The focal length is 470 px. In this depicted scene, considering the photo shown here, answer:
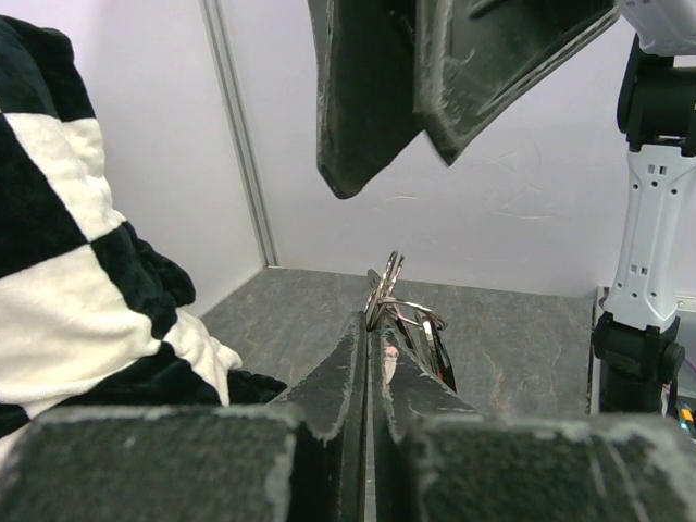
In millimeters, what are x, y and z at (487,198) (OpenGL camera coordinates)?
(258, 115, -853)

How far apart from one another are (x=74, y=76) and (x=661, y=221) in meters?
0.693

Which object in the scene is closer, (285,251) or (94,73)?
(94,73)

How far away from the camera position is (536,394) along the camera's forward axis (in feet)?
2.041

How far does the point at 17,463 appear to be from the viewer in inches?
1.30

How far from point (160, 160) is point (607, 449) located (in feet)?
3.084

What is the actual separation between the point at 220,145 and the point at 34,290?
59.5 cm

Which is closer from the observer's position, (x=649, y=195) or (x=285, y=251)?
(x=649, y=195)

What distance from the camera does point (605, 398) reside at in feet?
1.847

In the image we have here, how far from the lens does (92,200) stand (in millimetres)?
560

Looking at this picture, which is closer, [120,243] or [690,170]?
[690,170]

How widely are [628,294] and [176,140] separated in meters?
0.796

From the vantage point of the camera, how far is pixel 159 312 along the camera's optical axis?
583mm

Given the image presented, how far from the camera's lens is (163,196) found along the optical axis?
0.890m

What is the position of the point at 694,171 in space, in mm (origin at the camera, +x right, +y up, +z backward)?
(323, 84, -415)

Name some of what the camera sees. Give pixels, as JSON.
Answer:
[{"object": "thin silvery keyring", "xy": [386, 291]}, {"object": "small dark key", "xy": [437, 350]}]

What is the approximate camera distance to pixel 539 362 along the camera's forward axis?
26.69 inches

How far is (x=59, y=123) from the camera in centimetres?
58.0
